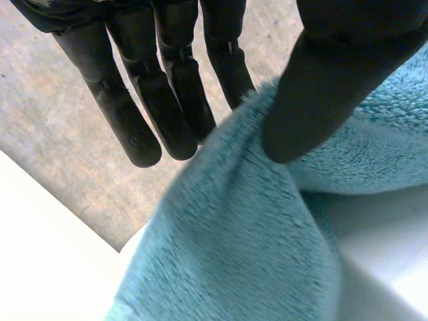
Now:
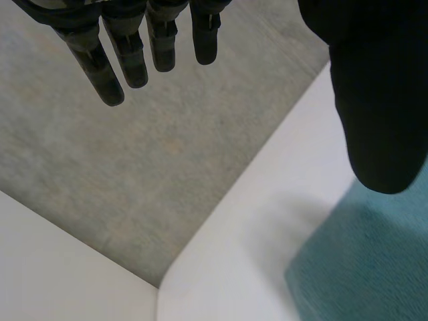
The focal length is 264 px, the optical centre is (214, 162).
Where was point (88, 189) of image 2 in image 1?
[76, 165]
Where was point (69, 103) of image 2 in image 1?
[73, 94]
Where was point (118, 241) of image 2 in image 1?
[93, 210]
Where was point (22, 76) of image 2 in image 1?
[38, 66]
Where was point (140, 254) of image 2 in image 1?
[110, 224]
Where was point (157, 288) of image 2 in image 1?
[118, 253]
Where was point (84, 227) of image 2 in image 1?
[68, 194]
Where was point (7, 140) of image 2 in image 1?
[16, 114]
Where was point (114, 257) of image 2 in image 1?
[88, 222]
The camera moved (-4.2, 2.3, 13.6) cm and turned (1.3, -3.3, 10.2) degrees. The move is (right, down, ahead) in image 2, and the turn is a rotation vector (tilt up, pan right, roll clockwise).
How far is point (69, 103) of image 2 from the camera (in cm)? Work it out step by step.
Same point in image 1: (73, 94)
Lens distortion: small
With the camera's turn undone = (73, 94) rotated by (-1.3, 3.3, -10.2) degrees = (84, 126)
Disparity in y = 126 − 103 = 23 px
Pixels from centre = 126 − 162 = -36 px
Depth = (focal length × move down − pixels from centre × move ahead) / disparity = (264 × 2.3 − (-36) × 13.6) / 23 = (607.2 − (-489.6)) / 23 = 1096.8 / 23 = 47.7 cm
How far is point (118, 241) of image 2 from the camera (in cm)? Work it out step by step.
Same point in image 1: (93, 210)
Lens distortion: small
With the camera's turn undone = (93, 210) rotated by (-1.3, 3.3, -10.2) degrees = (121, 234)
Disparity in y = 234 − 241 = -7 px, too small to triangulate
Depth ≈ 52.9 cm
